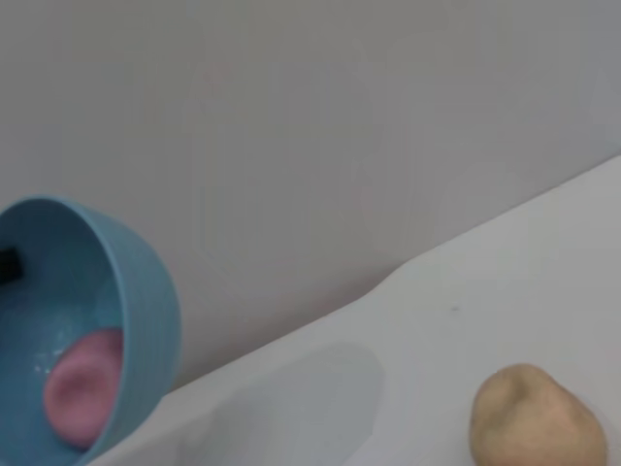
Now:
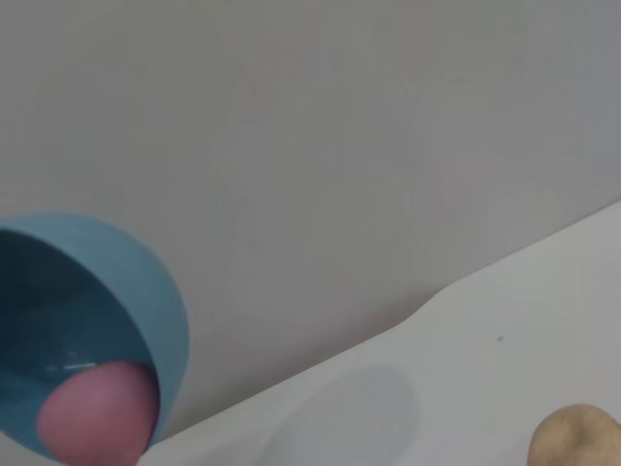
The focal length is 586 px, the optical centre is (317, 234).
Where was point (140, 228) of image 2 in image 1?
[106, 202]
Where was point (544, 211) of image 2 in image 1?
[501, 188]
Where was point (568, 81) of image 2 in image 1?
[524, 62]
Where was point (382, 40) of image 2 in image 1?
[346, 18]
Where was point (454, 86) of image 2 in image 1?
[416, 65]
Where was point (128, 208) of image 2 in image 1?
[94, 182]
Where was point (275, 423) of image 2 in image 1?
[240, 394]
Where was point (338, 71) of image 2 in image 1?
[303, 48]
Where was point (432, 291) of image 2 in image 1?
[394, 266]
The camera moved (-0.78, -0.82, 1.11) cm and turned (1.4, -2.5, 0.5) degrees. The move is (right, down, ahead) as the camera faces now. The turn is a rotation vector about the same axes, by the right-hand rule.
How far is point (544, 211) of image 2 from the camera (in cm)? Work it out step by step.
Same point in image 1: (501, 188)
Lens distortion: small
Without the rotation = (501, 188) rotated by (-1.4, 2.5, -0.5) degrees = (529, 200)
Parallax in x = 529 - 544 = -15 px
Pixels from centre = 529 - 317 = 212 px
Depth = (focal length · move right - pixels from centre · move ahead) / parallax = (586 · (-0.78) - 212 · 1.11) / (-15) = (-457.08 - 235.32) / (-15) = -692.4 / (-15) = 46.2 cm
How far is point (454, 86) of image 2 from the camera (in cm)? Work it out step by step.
Same point in image 1: (416, 65)
Lens distortion: small
Without the rotation = (416, 65) rotated by (-1.4, 2.5, -0.5) degrees = (440, 78)
Parallax in x = 440 - 454 = -14 px
Pixels from centre = 440 - 317 = 123 px
Depth = (focal length · move right - pixels from centre · move ahead) / parallax = (586 · (-0.78) - 123 · 1.11) / (-14) = (-457.08 - 136.53) / (-14) = -593.61 / (-14) = 42.4 cm
